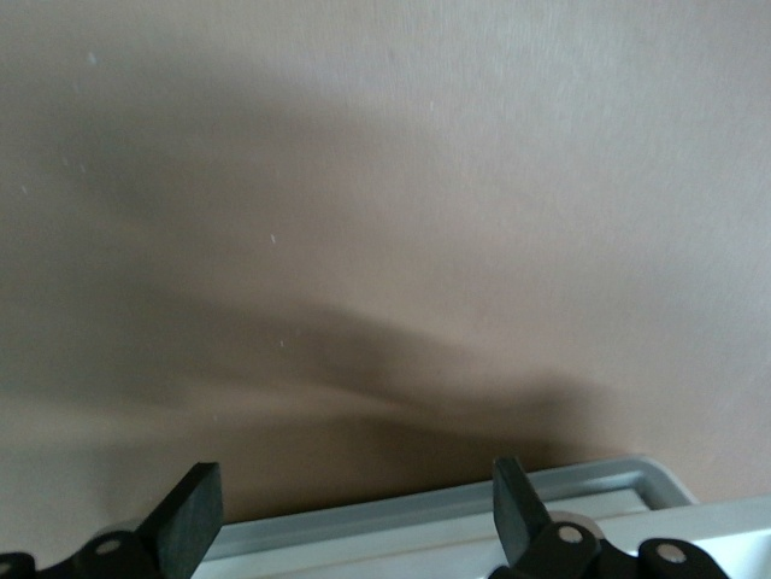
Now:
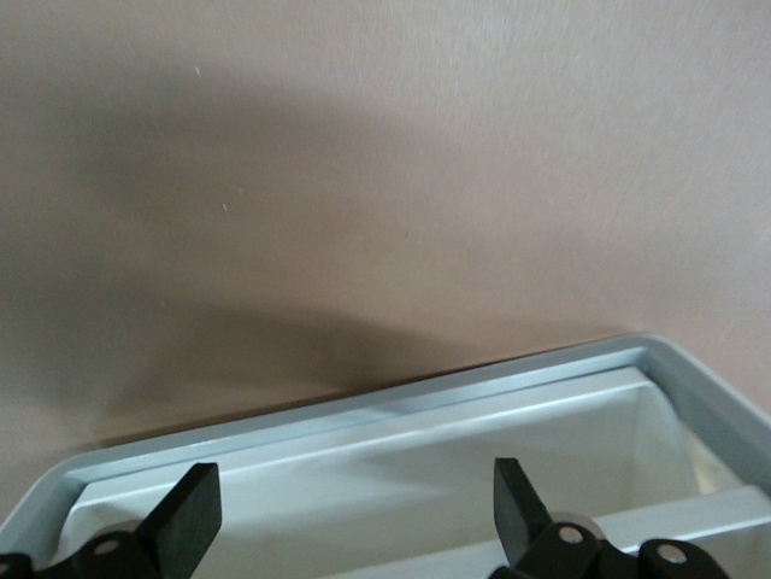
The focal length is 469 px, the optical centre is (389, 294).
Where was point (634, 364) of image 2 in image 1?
[631, 486]
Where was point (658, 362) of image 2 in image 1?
[653, 487]
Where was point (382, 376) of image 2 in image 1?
[404, 485]
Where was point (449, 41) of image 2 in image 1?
[492, 227]
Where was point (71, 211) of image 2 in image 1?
[145, 342]
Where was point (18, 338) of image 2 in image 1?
[79, 441]
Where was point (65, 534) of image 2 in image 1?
out of view
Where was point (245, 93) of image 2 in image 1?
[312, 258]
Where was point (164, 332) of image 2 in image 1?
[213, 442]
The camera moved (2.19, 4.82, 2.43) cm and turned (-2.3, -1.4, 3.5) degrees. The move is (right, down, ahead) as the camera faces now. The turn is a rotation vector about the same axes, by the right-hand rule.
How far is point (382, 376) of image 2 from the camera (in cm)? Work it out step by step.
Same point in image 1: (404, 485)
Lens distortion: small
Corrected for the turn = (404, 485) rotated by (2.3, 1.4, -3.5) degrees = (426, 462)
Parallax in y = 462 - 376 = 86 px
Pixels from centre = 462 - 294 = 168 px
Depth = (focal length × move down - pixels from centre × move ahead) / parallax = (469 × 4.82 - 168 × 2.43) / 86 = (2260.58 - 408.24) / 86 = 1852.34 / 86 = 21.5 cm
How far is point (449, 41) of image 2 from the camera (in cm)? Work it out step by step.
Same point in image 1: (492, 227)
Lens distortion: small
Corrected for the turn = (492, 227) rotated by (2.3, 1.4, -3.5) degrees = (500, 201)
Parallax in y = 201 - 41 = 160 px
Pixels from centre = 201 - 294 = -93 px
Depth = (focal length × move down - pixels from centre × move ahead) / parallax = (469 × 4.82 - (-93) × 2.43) / 160 = (2260.58 - (-225.99)) / 160 = 2486.57 / 160 = 15.5 cm
